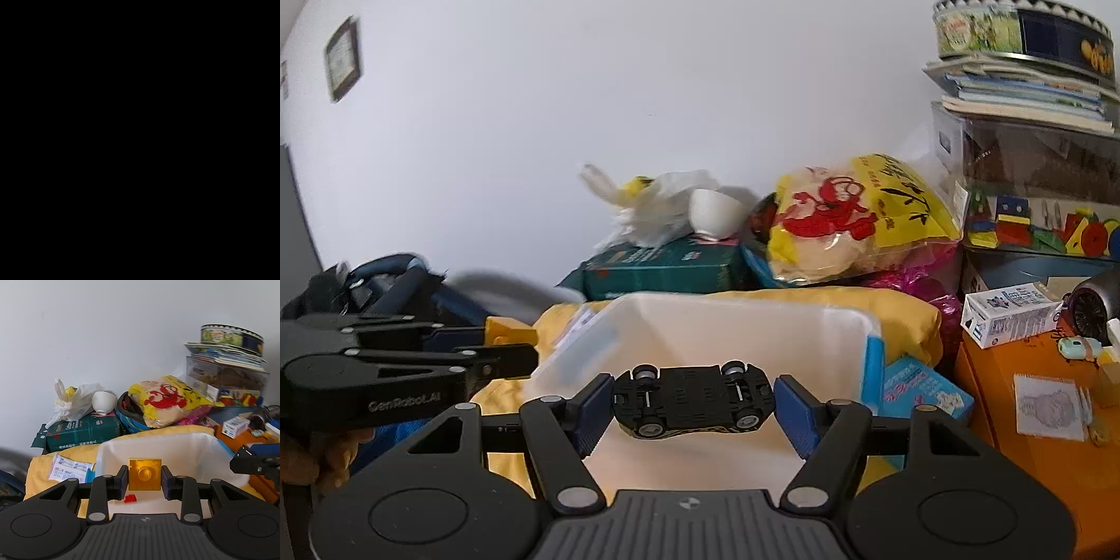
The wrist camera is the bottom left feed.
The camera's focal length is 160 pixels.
Prompt: Find the depth of the spot at pixel (x=118, y=488).
Response: ~10 cm

Prompt: What's the depth to the yellow snack bag at (x=169, y=400)?
Response: ~49 cm

Prompt: Tell me how far it is between the yellow snack bag at (x=169, y=400) and the yellow toy brick at (x=145, y=473).
Response: ~39 cm

Prompt: How much distance separates the camera from the green tissue pack at (x=84, y=432)?
Response: ~51 cm

